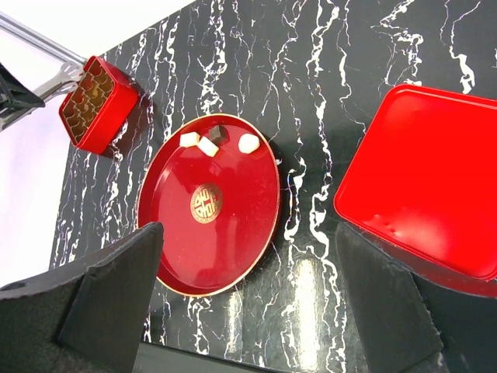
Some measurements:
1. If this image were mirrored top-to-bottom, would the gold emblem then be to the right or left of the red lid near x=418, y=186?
Left.
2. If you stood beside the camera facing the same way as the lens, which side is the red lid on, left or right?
Right.
